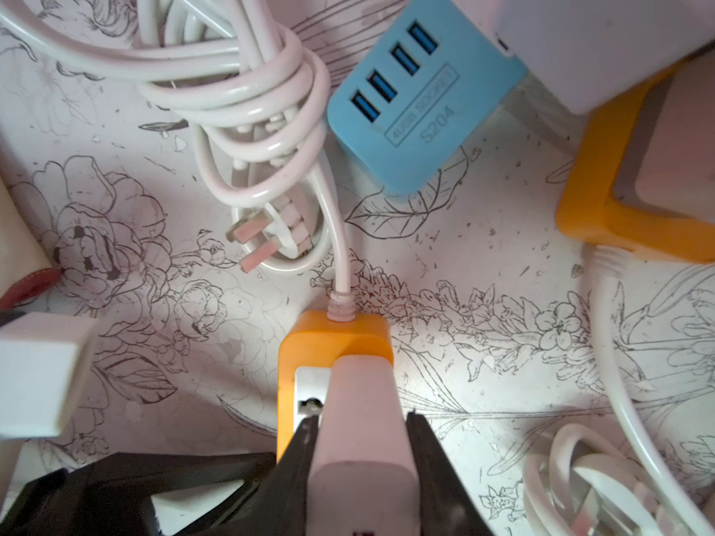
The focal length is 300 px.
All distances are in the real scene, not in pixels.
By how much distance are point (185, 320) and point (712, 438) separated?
272 millimetres

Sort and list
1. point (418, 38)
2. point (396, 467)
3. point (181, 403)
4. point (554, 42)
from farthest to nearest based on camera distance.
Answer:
1. point (181, 403)
2. point (418, 38)
3. point (554, 42)
4. point (396, 467)

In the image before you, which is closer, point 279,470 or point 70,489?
point 279,470

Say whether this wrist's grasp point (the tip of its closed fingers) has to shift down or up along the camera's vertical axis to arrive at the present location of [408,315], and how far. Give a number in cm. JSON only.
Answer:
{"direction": "up", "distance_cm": 2.7}

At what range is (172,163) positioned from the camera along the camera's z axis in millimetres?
160

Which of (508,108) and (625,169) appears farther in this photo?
(508,108)

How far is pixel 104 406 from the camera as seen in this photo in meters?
0.18

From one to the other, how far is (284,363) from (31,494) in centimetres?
12.5

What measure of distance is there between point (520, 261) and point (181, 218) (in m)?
0.18

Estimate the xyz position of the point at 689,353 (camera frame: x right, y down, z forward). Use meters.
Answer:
(0.158, 0.038, 0.140)

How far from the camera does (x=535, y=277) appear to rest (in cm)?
14.5

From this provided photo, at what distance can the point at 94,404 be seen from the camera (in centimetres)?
18.1

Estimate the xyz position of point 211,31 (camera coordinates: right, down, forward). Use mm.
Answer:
(-71, -107, 146)

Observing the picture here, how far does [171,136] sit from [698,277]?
10.45 inches

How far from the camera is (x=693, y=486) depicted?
146 millimetres

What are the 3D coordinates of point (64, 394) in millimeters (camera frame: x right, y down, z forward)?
(-84, 34, 88)

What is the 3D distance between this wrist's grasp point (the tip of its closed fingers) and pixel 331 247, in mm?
81

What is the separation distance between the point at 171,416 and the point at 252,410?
4.9cm

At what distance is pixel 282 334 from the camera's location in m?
0.16

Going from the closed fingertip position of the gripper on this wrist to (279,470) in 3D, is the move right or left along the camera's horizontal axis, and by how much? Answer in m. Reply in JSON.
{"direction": "left", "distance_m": 0.021}

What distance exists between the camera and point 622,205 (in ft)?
0.36

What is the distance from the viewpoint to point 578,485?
135 mm

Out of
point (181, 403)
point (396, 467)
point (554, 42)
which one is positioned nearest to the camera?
point (396, 467)

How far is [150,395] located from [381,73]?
19.8 cm

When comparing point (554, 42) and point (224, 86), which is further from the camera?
point (224, 86)

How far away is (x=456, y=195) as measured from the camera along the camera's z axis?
14.5 centimetres

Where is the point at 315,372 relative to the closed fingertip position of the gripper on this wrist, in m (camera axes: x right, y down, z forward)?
(-0.020, -0.009, 0.031)
